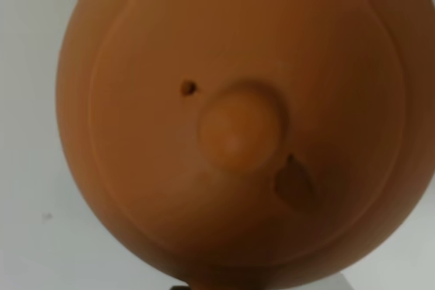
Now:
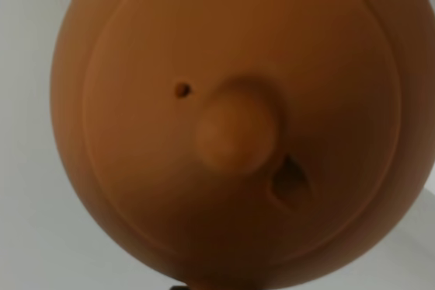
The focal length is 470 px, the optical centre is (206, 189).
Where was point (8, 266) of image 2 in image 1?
out of view
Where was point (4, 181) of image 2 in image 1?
out of view
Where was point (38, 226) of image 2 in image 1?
out of view
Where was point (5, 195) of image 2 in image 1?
out of view
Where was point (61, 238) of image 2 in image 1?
out of view
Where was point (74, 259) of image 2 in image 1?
out of view
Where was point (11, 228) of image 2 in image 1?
out of view
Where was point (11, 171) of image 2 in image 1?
out of view
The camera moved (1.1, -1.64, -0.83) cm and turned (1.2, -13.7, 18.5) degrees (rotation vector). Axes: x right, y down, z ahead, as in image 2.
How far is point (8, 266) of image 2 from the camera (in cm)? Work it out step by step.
Same point in image 1: out of view, so can't triangulate
Estimated depth ≈ 31.1 cm
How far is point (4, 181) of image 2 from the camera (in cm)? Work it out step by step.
Same point in image 1: out of view, so can't triangulate
Estimated depth ≈ 32.3 cm
